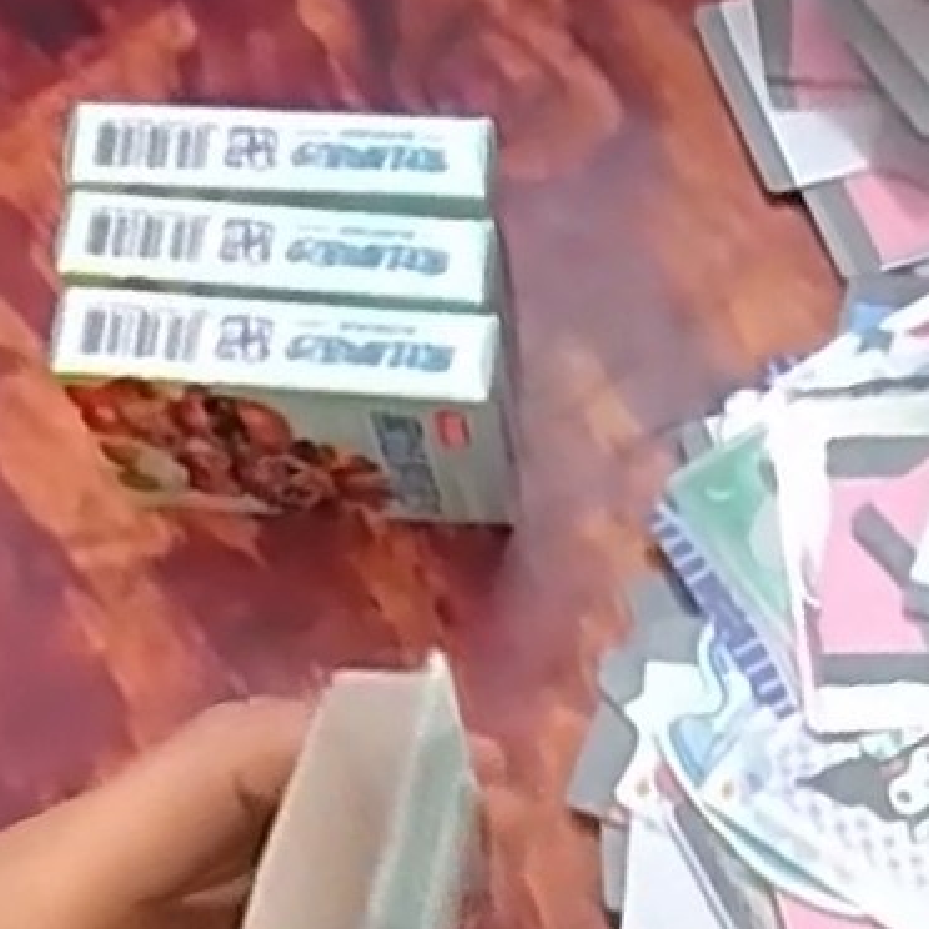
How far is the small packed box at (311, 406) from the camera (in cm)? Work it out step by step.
Opposite edges: (52, 371), (512, 406)
Actual size ≈ 10.4 cm
Size in the image = sqrt((512 - 52)^2 + (406 - 371)^2) = 461 px
Focal length ≈ 1820 px
Depth = focal length * actual size / size in the image = 1820 * 10.4 / 461 = 41.1 cm
